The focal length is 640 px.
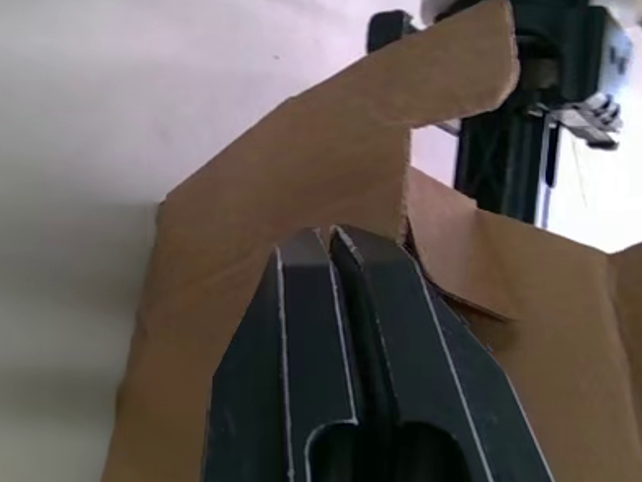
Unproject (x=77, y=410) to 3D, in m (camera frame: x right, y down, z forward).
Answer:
(-0.059, 0.041, 0.152)

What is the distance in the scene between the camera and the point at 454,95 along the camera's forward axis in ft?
0.368

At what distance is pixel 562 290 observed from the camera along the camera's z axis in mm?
137

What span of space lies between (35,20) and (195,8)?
0.198ft

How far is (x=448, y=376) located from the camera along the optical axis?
0.219ft

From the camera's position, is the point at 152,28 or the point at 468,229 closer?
the point at 468,229

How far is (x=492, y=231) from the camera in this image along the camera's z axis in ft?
0.507

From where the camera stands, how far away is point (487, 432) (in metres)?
0.064

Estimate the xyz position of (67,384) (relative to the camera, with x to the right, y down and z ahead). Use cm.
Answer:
(-6.1, 3.5, 15.3)

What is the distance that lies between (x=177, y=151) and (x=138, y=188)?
0.81 inches

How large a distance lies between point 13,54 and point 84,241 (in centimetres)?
6.1

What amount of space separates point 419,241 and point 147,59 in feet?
0.407

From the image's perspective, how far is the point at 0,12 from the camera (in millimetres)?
180

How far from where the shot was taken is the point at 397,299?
0.073m

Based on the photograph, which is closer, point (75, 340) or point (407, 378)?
point (407, 378)

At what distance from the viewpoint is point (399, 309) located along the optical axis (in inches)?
2.83

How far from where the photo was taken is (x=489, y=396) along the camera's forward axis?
67mm

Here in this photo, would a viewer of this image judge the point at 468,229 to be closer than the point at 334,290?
No

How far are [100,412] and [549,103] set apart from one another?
0.149 metres

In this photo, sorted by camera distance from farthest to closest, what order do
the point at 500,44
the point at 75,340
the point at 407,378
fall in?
1. the point at 75,340
2. the point at 500,44
3. the point at 407,378

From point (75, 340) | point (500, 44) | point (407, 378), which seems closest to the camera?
point (407, 378)

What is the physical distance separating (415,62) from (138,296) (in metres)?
0.099

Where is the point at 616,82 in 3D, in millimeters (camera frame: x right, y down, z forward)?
(85, -46, 194)
